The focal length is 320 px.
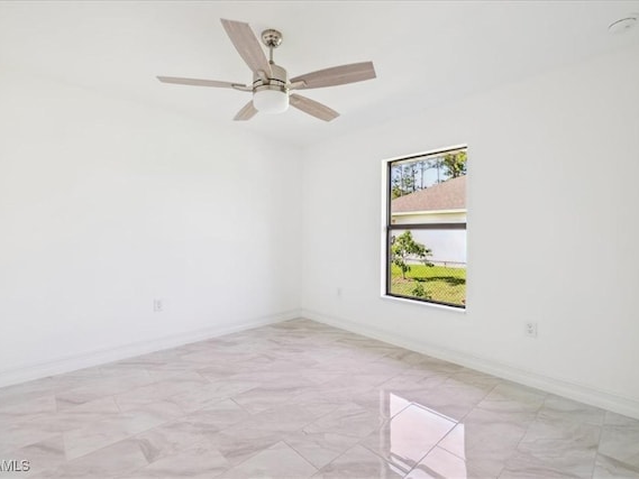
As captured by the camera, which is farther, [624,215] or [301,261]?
[301,261]

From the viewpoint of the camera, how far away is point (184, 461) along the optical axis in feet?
5.56

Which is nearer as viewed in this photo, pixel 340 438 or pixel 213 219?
pixel 340 438

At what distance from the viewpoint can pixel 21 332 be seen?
101 inches

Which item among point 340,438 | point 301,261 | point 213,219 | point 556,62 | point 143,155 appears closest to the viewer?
point 340,438

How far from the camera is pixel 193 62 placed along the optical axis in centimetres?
239

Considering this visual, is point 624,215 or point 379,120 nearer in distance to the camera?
point 624,215

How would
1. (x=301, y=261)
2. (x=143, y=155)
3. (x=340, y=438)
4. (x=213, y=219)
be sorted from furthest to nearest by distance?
(x=301, y=261) → (x=213, y=219) → (x=143, y=155) → (x=340, y=438)

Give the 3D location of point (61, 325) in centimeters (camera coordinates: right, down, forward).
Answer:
(-226, 76, 274)

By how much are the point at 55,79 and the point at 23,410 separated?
260 cm

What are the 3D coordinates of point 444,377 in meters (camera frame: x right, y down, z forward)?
(1.07, 1.19, 2.78)

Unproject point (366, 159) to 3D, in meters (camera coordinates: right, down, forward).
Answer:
(0.57, -0.97, 3.92)

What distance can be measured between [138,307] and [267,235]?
178 centimetres

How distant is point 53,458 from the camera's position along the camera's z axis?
1.69 metres

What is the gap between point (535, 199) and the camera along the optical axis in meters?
2.62

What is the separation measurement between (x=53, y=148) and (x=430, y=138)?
348cm

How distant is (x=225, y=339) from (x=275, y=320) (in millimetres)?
868

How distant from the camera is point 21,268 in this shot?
255cm

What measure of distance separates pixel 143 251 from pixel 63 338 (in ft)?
3.24

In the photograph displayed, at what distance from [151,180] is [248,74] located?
1543 mm

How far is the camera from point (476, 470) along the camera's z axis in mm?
1680

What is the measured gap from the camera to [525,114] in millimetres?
2668

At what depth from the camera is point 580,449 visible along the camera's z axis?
1866mm
